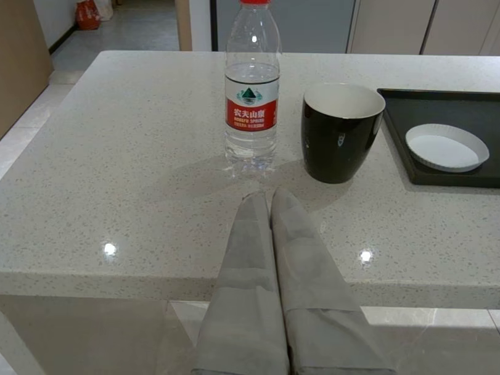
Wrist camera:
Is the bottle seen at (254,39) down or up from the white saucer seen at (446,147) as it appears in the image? up
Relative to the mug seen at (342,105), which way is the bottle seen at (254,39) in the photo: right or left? left
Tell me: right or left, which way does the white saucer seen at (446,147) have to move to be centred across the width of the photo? left
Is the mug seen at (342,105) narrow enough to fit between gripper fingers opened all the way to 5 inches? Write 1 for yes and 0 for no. 1
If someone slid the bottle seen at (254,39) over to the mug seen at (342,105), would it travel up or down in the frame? down
